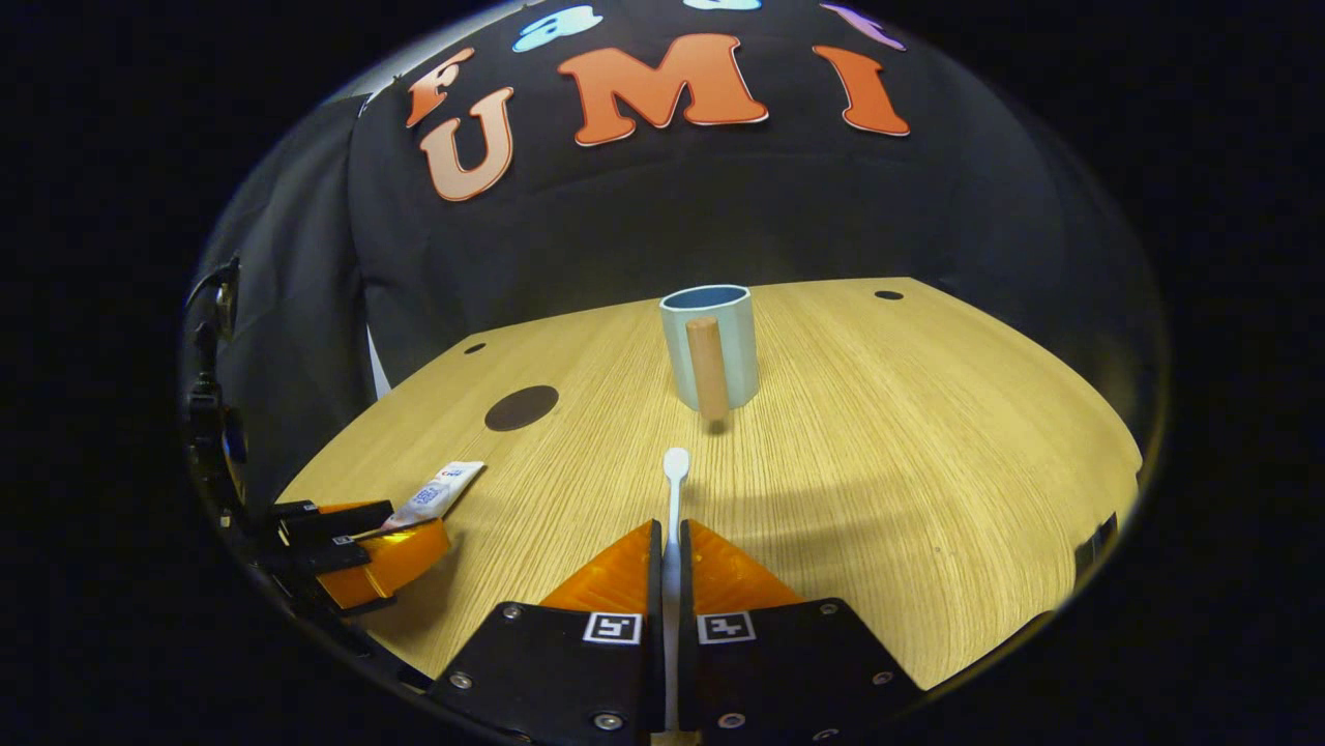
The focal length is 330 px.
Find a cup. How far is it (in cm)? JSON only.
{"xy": [733, 312], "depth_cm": 24.1}
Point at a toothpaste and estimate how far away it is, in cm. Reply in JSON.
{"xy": [430, 504], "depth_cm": 20.0}
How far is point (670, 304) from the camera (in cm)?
27.9
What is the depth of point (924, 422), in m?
0.203
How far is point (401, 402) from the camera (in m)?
0.468
